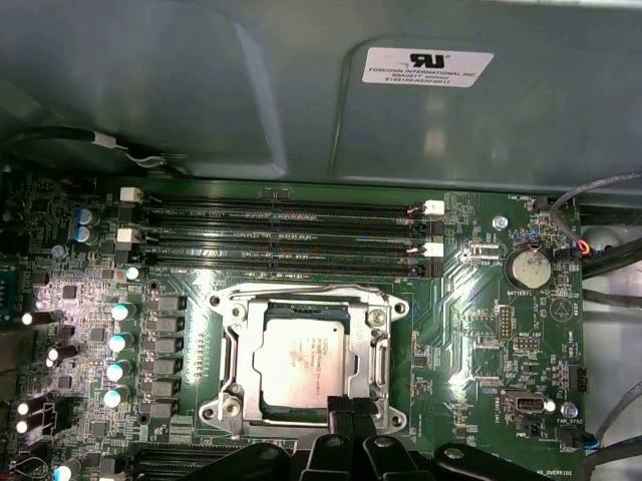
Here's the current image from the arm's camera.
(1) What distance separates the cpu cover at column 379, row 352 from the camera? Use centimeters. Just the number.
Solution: 19.4
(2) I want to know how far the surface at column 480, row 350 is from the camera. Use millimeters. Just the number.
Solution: 202
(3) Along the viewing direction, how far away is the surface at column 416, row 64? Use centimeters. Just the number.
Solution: 9.9
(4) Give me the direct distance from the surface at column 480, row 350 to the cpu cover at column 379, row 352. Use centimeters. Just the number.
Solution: 5.3
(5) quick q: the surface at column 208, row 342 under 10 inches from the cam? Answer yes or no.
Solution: Yes
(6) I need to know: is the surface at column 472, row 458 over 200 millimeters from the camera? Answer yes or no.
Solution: No
